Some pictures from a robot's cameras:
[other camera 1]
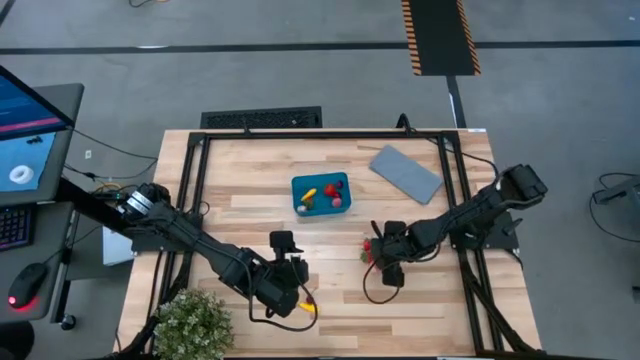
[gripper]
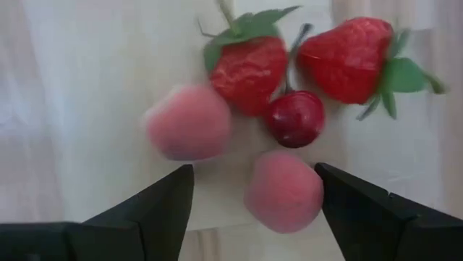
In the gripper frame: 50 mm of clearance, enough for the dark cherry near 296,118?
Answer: Yes.
